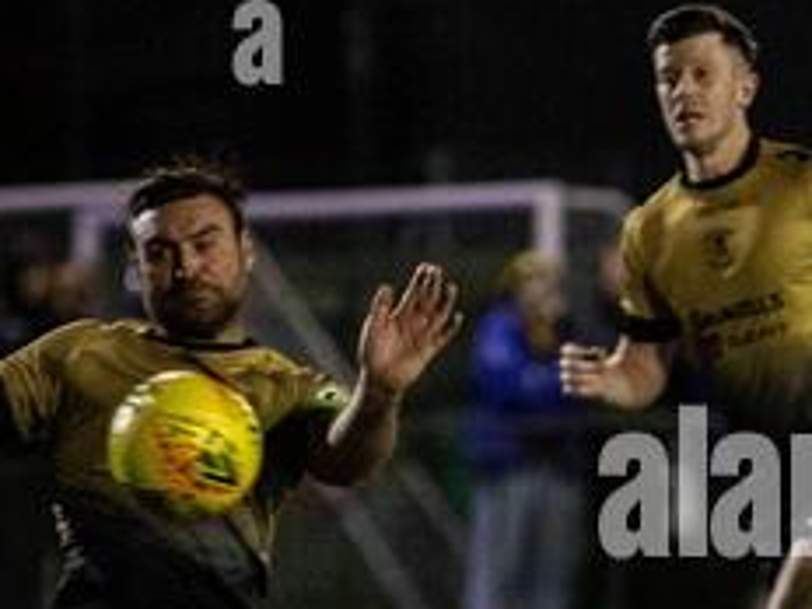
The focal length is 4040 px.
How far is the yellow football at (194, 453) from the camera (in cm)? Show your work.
Opposite edges: (106, 443), (264, 443)
Actual size ≈ 31.7 cm
Size in pixels = 264 - 106 = 158 px
Depth = focal length · actual size / size in pixels = 4040 · 31.7 / 158 = 810.6 cm
